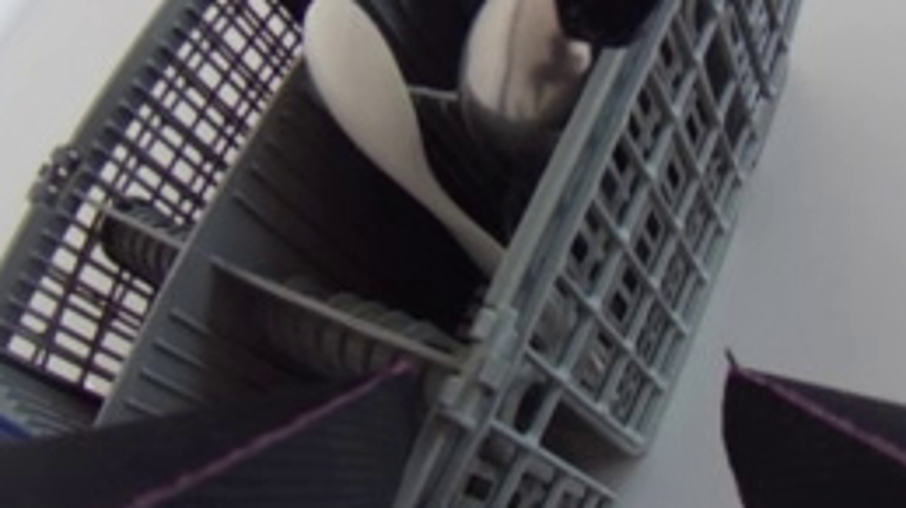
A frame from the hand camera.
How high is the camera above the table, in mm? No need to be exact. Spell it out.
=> Two hundred twenty-four millimetres
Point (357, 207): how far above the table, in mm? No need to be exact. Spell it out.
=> Eighty-two millimetres
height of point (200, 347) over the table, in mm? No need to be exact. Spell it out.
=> One hundred three millimetres
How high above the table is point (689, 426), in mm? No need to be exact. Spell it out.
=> Zero millimetres
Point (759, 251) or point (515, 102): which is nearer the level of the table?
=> Point (759, 251)
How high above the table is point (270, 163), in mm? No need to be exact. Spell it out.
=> One hundred eleven millimetres
